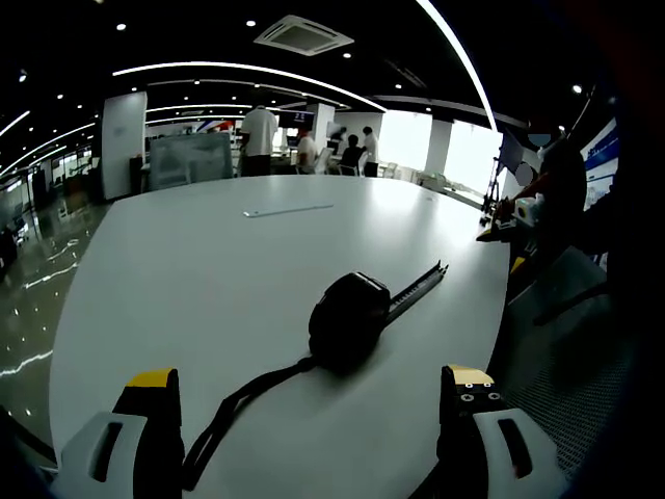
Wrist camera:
Query: Is the surface at (483, 189) nearer to the point the photo was taken from than the surface at (352, 213)? Return JSON.
Result: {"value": false}
Query: The surface at (151, 156) vs the surface at (307, 291): is the first one farther from the camera? Return JSON.
Result: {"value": true}
Query: Quick one: depth of the surface at (242, 374), in cm? Return JSON.
Result: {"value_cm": 18.2}
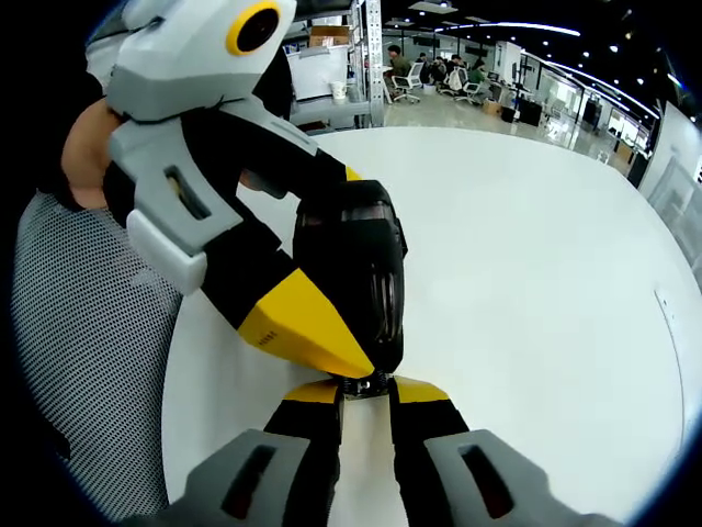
Query: Is the surface at (405, 315) nearer to the point the photo was taken from than the surface at (419, 108)? Return JSON.
Result: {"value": true}
Query: The surface at (407, 295) vs the surface at (433, 235): is the first one farther from the camera? Return JSON.
Result: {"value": false}
Query: Quick one: depth of the surface at (490, 321), in cm? Return JSON.
Result: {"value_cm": 13.8}
